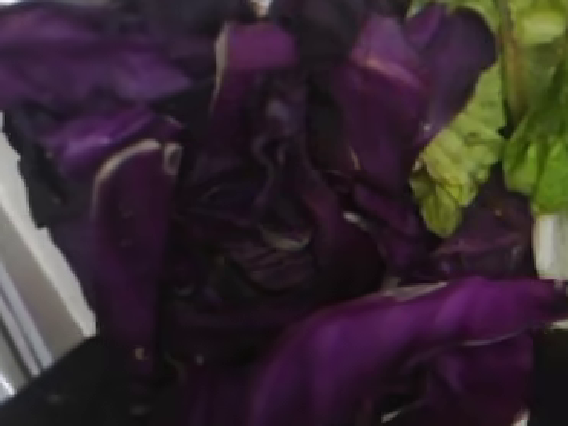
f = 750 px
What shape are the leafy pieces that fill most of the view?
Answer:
Irregular, curved and folded
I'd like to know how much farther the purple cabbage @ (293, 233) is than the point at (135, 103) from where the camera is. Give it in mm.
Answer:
22 millimetres
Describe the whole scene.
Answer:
A pile of dark purple cabbage leaves fills most of the view, with some pale cut edges showing. Yellowish-green leaves sit in the upper right corner, and a light-coloured edge runs along the lower left. The picture is a little blurry.
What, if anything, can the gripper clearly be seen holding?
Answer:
The gripper can't clearly be seen holding anything.
